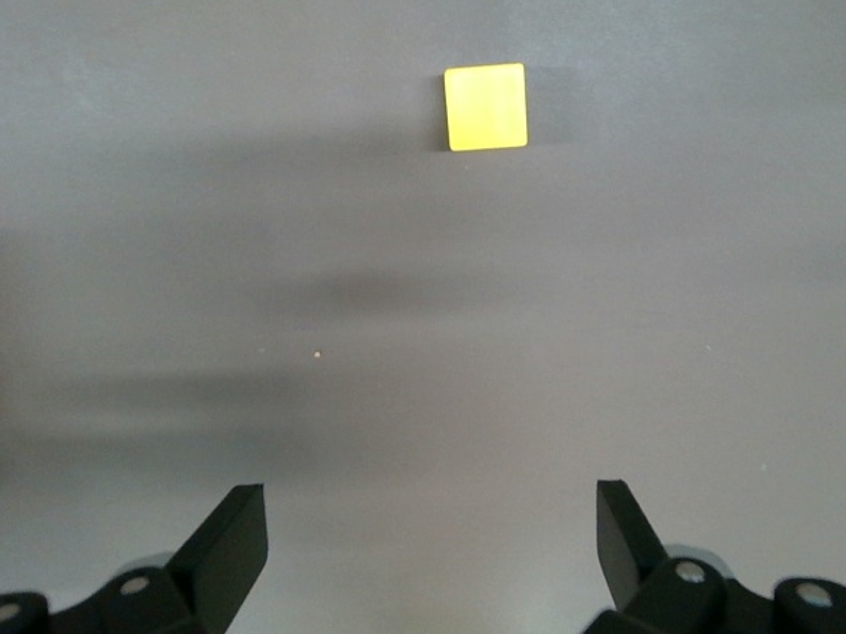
The yellow block: lateral and vertical shift needed to align the TCP?
Right 24 millimeters, up 155 millimeters
Is the yellow block beyond where the jaws end up after a 90 millimeters advance along their pointing direction? Return a boolean.
True
